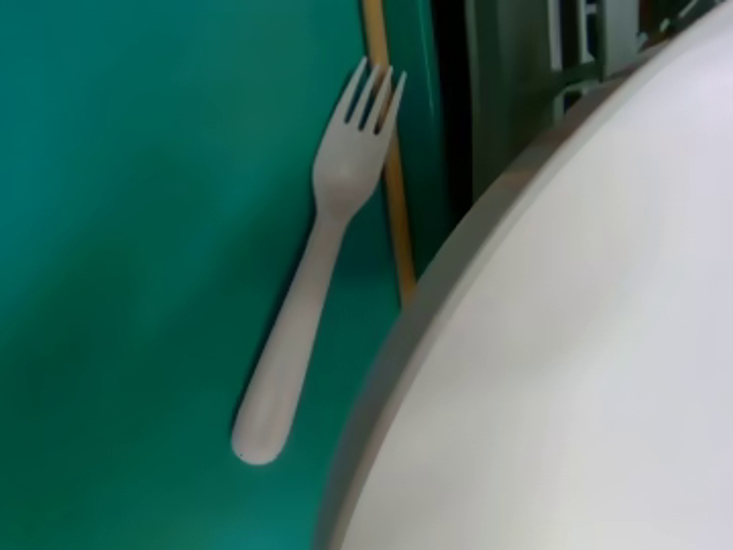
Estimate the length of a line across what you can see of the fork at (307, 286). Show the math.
Actual size ≈ 16.1 cm
Endpoints: (249, 463), (380, 69)
Apparent size = √((380 - 249)² + (463 - 69)²) = 415 px
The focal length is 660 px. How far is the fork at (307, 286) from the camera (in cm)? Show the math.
Distance from the camera = focal length × actual size / apparent size = 660 × 16.1 / 415 = 25.6 cm
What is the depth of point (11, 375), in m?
0.251
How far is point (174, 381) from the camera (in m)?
0.263
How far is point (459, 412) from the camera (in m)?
0.092
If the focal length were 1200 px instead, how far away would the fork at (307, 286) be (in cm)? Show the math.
Distance from the camera = focal length × actual size / apparent size = 1200 × 16.1 / 415 = 46.6 cm
